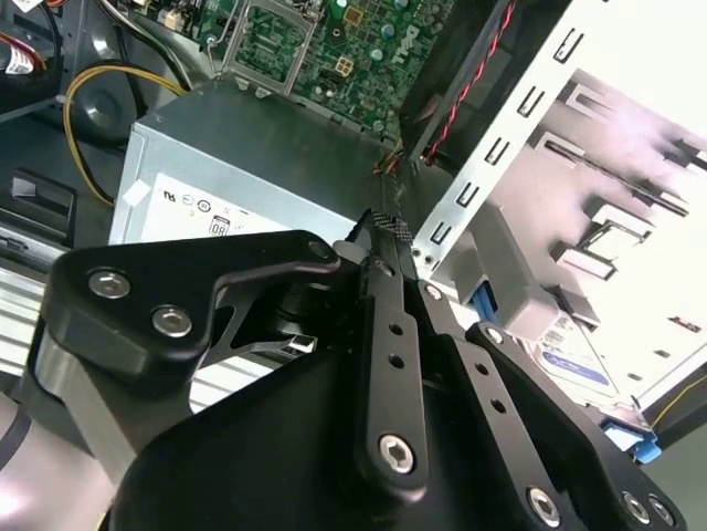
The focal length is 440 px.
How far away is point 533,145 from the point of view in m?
0.327

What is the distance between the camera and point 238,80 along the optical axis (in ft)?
0.958

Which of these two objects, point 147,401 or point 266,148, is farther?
point 266,148

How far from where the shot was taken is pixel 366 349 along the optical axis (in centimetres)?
8.7

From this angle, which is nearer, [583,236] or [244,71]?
[244,71]

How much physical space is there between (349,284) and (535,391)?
0.176 feet

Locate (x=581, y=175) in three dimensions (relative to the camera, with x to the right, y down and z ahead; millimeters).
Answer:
(188, -71, 355)

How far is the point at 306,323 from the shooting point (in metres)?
0.113

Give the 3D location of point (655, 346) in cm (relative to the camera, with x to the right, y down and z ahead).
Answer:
(32.2, 9.0, 45.9)

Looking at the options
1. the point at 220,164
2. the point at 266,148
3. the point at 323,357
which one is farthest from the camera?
the point at 266,148

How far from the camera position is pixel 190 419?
0.066 meters

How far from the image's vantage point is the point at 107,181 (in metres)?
0.320

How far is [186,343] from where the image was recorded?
7.1 cm

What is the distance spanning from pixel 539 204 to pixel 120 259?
0.356 m

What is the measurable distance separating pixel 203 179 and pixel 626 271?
383mm

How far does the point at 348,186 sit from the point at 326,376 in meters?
0.175

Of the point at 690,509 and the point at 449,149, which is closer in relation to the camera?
the point at 449,149

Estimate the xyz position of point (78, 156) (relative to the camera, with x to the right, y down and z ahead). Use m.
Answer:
(-0.183, -0.071, 0.290)

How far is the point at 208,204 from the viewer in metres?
0.216

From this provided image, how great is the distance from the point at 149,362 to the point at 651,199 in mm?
390

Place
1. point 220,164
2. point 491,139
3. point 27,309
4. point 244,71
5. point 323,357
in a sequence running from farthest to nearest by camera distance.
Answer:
point 27,309 → point 244,71 → point 220,164 → point 491,139 → point 323,357

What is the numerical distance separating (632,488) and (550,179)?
1.039 ft

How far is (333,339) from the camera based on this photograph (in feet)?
0.379
